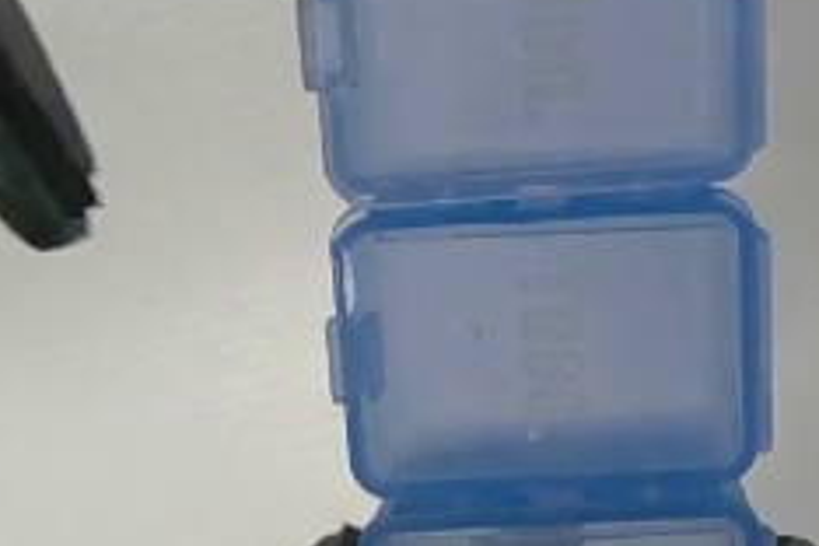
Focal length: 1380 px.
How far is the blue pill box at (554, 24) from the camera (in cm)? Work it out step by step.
Real size ~ 4.0 cm
Endpoints: (302, 24), (761, 24)
Size in the image = 761 - 302 = 459 px
Distance from the camera = focal length * real size / size in the image = 1380 * 4.0 / 459 = 12.0 cm
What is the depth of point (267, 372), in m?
0.309
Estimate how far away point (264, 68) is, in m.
0.308
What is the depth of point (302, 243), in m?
0.308
